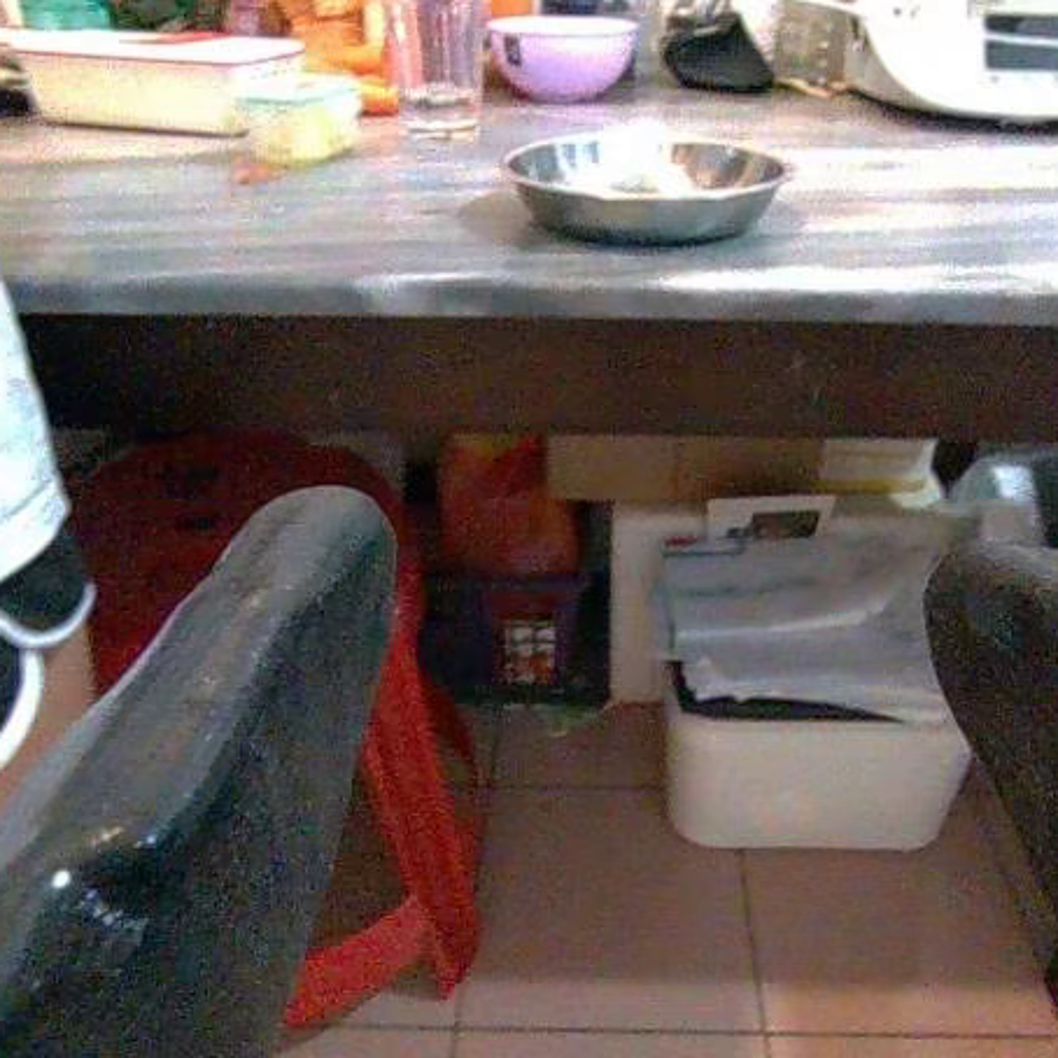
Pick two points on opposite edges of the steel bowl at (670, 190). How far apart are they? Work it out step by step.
Actual span ≈ 14.7 cm
Opposite edges: (507, 174), (769, 200)
Apparent span = √((769 − 507)² + (200 − 174)²) = 263 px
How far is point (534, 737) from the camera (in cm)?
118.6
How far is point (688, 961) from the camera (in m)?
0.933
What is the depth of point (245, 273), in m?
0.456
